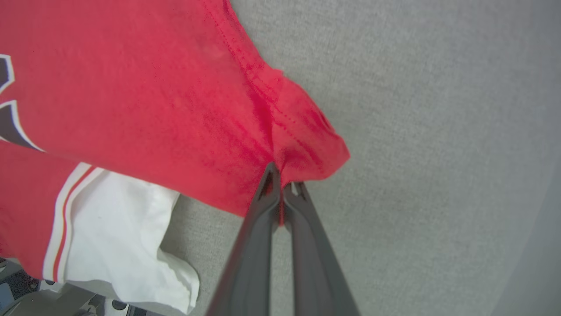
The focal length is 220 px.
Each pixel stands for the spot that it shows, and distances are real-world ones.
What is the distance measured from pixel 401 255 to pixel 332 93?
0.147 meters

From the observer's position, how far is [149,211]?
5.97 inches

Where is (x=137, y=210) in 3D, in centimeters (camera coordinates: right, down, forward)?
(-10.2, 4.0, 15.2)

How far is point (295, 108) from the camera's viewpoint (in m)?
0.145

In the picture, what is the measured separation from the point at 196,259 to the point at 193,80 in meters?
0.140

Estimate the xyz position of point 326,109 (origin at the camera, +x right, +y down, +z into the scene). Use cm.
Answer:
(3.6, -3.5, 16.0)

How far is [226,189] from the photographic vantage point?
16.3 centimetres

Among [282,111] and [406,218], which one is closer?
[282,111]

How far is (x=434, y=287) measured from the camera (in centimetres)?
18.2

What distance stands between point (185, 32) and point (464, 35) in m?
0.217

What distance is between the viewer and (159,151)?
0.516ft

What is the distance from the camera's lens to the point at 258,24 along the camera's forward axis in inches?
5.87

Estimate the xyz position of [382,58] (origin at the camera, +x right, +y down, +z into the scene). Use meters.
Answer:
(0.079, -0.073, 0.159)

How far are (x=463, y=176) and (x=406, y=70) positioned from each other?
10.1 centimetres

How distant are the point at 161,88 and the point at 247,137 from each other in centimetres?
7.1

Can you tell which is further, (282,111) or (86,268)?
(86,268)

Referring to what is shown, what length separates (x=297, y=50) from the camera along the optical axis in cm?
15.3

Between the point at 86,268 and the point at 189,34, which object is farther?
the point at 86,268

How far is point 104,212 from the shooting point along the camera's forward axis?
0.516ft

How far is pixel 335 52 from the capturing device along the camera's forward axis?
15.5 cm

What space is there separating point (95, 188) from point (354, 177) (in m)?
0.200
